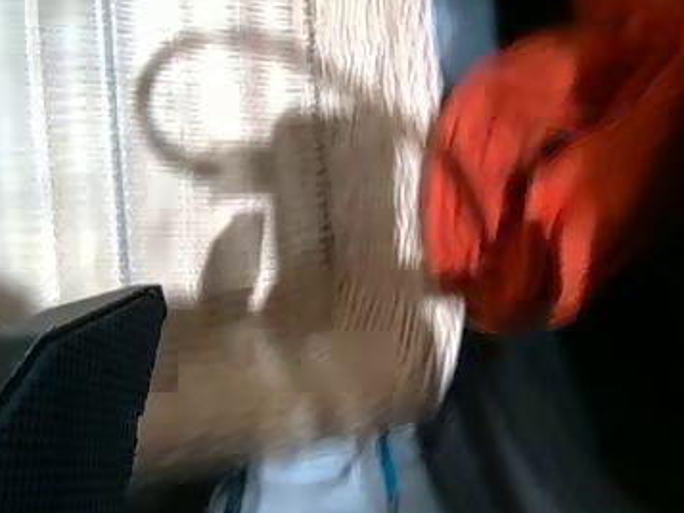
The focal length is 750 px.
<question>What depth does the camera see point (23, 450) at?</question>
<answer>2.9 inches or so.</answer>
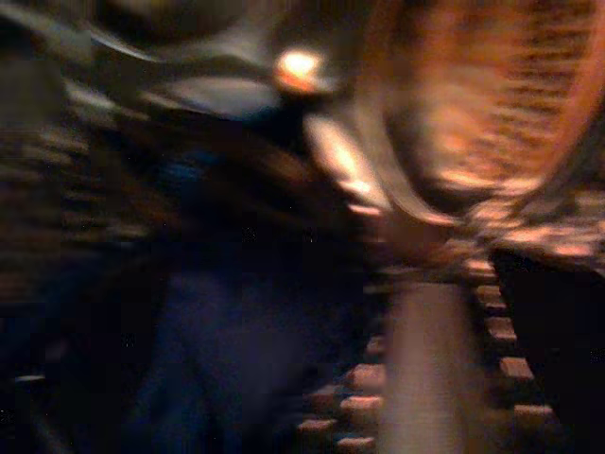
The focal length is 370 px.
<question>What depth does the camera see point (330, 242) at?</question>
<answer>14.8 inches or so.</answer>
